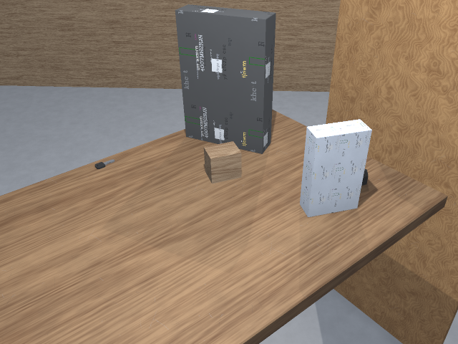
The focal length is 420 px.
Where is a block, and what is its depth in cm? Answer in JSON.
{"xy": [222, 162], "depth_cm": 82.7}
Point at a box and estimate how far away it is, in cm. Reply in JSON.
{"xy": [333, 166], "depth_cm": 70.4}
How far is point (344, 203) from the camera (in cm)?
75.8
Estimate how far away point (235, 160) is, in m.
0.83
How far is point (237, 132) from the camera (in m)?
0.93
